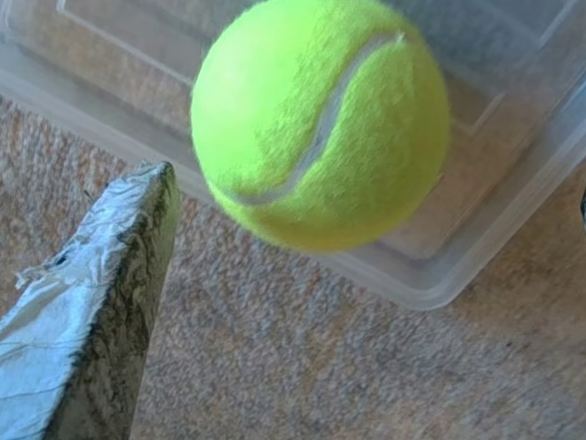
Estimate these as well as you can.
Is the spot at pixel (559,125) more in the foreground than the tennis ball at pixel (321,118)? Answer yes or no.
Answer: no
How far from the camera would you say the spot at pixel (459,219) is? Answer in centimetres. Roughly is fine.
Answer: The spot at pixel (459,219) sits about 19 centimetres away.
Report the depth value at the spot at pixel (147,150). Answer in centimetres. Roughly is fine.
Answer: Roughly 20 centimetres from the viewpoint.
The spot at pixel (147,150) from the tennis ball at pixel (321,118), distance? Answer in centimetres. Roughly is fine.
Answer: They're about 10 centimetres apart.
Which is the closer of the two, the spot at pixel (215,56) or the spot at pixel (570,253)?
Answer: The spot at pixel (215,56) is nearer the lens.
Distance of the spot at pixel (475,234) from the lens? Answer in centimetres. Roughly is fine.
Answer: Its depth is about 19 centimetres.
